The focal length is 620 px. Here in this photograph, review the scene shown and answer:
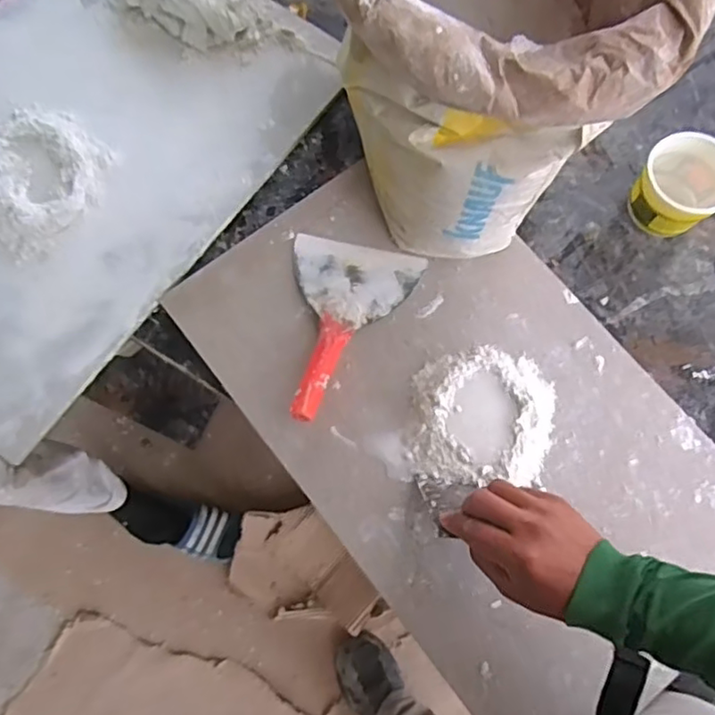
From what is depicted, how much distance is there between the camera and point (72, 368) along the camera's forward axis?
0.64m

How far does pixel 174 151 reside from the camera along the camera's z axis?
2.313 ft

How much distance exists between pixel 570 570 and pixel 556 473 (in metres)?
0.16

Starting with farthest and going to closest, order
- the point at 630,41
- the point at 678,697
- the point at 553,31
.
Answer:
the point at 553,31, the point at 678,697, the point at 630,41

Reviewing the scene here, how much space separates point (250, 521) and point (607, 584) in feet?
3.19

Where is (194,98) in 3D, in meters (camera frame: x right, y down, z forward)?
(-0.189, -0.301, 0.725)

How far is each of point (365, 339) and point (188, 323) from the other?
0.605 ft

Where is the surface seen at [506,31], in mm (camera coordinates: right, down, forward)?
(158, -344, 660)

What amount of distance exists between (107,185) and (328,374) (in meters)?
0.33

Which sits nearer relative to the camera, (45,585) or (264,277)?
(264,277)

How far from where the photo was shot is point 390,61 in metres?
0.45

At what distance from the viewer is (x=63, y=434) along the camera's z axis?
4.469 feet

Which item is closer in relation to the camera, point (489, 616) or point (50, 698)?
point (489, 616)

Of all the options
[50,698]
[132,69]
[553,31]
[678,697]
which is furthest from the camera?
[50,698]

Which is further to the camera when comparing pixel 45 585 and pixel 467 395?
pixel 45 585

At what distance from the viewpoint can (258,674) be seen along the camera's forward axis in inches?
51.13

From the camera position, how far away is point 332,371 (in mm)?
620

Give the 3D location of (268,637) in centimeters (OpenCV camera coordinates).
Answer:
(-18.6, 58.8, 131.0)

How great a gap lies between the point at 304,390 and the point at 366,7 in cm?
32.6

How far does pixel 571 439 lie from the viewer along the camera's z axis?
0.63m

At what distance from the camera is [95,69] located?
28.77 inches

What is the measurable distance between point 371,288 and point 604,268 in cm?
26.3

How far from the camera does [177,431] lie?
4.501ft
